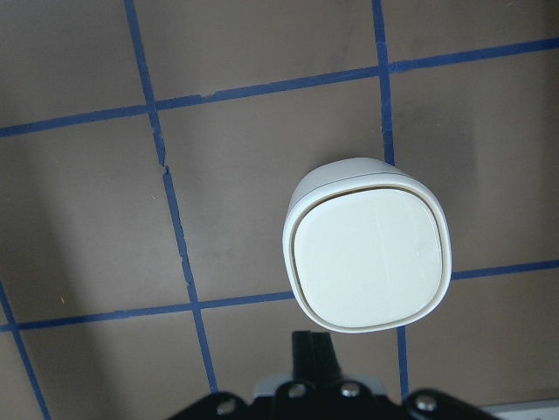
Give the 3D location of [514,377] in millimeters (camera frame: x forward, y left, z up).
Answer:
(498, -285, -211)

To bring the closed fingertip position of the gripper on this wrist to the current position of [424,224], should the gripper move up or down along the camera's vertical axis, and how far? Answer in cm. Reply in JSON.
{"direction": "up", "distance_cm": 4.7}

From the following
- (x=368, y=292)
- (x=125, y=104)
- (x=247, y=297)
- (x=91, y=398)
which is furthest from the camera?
(x=91, y=398)

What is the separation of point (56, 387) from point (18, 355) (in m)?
0.063

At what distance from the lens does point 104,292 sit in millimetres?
489

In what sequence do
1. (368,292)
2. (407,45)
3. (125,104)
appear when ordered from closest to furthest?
(368,292)
(407,45)
(125,104)

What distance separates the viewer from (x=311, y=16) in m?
0.393

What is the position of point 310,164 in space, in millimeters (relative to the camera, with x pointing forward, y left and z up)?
(435, -28, 47)

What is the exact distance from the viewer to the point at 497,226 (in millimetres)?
445

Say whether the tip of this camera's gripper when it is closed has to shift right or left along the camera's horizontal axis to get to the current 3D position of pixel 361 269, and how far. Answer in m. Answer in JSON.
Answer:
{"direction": "right", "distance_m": 0.049}

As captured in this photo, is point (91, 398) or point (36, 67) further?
point (91, 398)

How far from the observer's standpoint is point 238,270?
47.3 centimetres

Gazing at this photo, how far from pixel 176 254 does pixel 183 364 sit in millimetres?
150

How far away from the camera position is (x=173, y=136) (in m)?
0.432

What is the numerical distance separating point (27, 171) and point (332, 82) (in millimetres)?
349

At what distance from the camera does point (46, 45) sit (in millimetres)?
409

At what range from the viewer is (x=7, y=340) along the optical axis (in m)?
0.515

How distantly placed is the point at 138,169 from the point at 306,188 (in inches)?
7.99

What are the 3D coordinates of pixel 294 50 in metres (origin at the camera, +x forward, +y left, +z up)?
(0.403, -0.010, 0.157)

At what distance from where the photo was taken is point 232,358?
1.662 ft

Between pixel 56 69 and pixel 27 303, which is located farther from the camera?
pixel 27 303

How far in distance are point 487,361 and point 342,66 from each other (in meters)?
0.391

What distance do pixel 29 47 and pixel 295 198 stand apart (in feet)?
1.039

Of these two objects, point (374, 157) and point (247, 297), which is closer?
point (374, 157)

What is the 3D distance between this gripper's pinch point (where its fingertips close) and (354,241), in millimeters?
162

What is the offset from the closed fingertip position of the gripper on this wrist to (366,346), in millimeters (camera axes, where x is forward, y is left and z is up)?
(334, -89, -110)

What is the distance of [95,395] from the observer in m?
0.532
